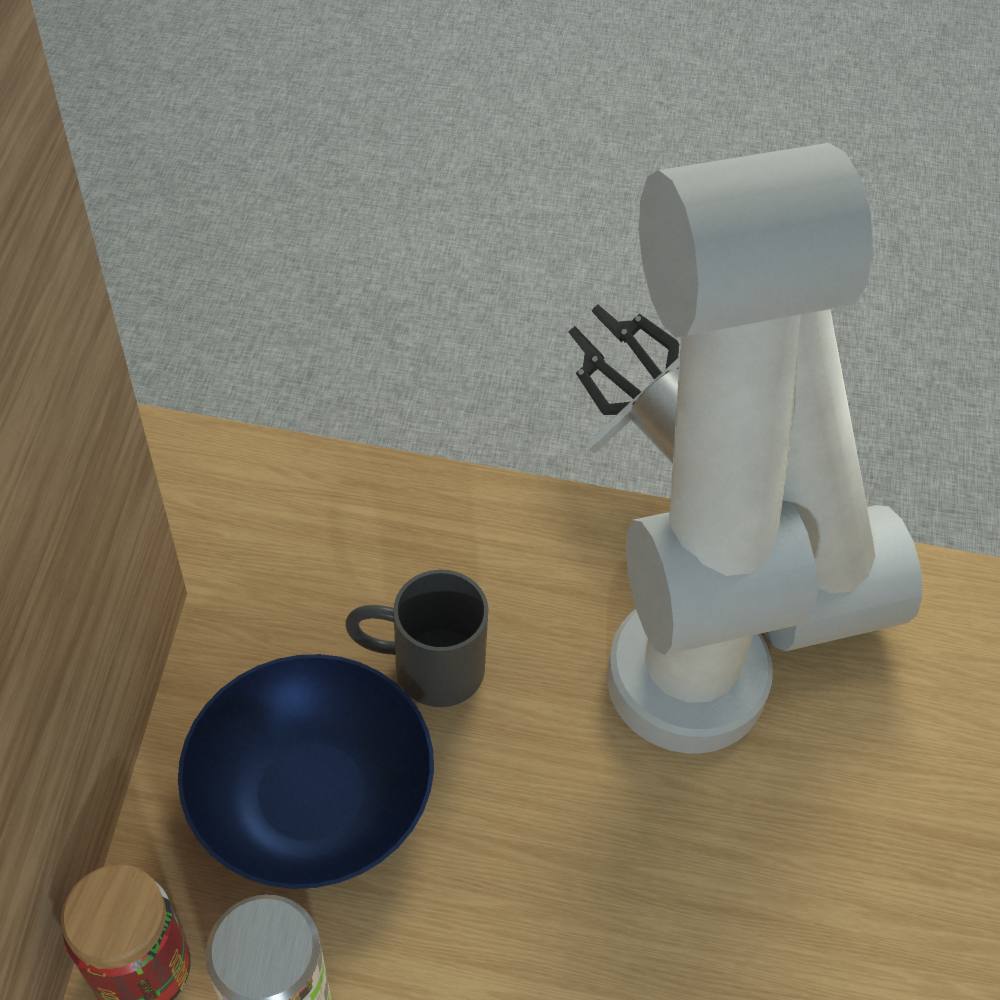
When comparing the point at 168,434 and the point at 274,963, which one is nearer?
the point at 274,963

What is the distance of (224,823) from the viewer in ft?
3.222

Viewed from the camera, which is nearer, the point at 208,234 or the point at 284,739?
the point at 284,739

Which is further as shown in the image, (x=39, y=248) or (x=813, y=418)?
(x=813, y=418)

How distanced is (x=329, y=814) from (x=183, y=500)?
11.93 inches

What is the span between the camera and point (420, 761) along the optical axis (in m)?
0.996

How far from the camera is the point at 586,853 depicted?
3.273ft

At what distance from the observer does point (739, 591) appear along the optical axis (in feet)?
2.986

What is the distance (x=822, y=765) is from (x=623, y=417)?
304 millimetres

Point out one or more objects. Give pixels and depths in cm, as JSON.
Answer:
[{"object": "bowl", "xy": [306, 771], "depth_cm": 102.1}, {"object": "jar", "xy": [125, 936], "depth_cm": 84.3}]

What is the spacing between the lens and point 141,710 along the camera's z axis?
1.023 meters

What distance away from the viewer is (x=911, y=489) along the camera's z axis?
85.45 inches

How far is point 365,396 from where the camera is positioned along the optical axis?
88.06 inches

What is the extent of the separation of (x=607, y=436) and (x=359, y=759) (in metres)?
0.318

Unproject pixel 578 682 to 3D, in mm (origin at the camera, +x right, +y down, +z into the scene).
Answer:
(59, 137, 1076)

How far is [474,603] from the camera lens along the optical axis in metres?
1.040

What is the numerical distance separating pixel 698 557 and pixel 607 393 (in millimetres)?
1370

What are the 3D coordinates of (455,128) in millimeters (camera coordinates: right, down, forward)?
(-81, -679, 2614)
